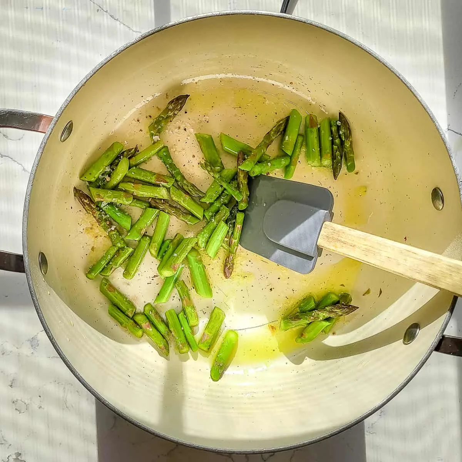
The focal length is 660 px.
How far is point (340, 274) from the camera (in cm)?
44.8
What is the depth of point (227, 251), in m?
0.443
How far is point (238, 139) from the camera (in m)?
0.442
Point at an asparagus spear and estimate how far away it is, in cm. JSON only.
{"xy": [315, 315], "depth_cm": 43.0}
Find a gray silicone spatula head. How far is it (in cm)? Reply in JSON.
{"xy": [286, 221], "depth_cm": 41.1}
